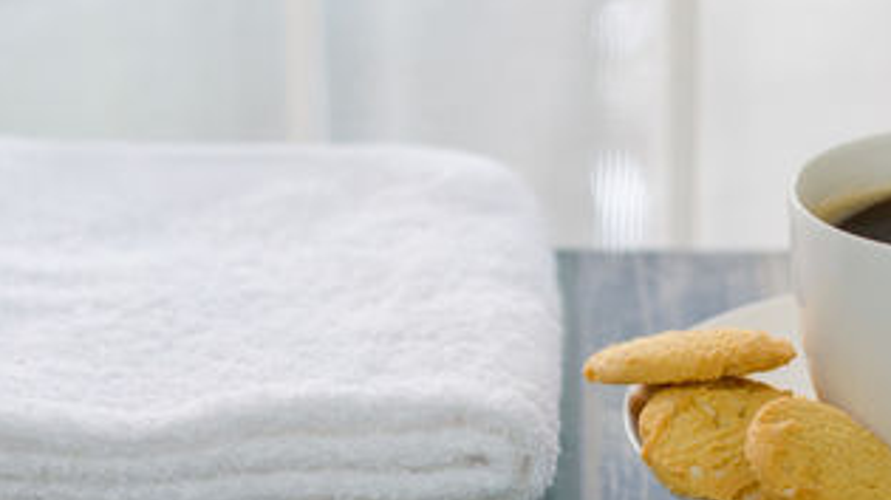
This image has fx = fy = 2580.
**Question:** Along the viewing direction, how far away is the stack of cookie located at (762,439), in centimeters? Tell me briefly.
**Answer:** The stack of cookie located at (762,439) sits 54.8 centimeters from the camera.

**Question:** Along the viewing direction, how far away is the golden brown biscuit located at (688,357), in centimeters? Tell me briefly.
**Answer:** The golden brown biscuit located at (688,357) sits 56.7 centimeters from the camera.

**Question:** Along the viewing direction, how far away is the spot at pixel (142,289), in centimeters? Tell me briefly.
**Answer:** The spot at pixel (142,289) sits 65.0 centimeters from the camera.

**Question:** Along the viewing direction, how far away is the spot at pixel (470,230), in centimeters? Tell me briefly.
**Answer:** The spot at pixel (470,230) sits 67.7 centimeters from the camera.

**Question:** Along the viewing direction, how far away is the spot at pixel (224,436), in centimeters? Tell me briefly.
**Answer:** The spot at pixel (224,436) sits 58.3 centimeters from the camera.

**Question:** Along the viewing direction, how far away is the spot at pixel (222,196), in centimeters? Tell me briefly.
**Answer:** The spot at pixel (222,196) sits 71.0 centimeters from the camera.

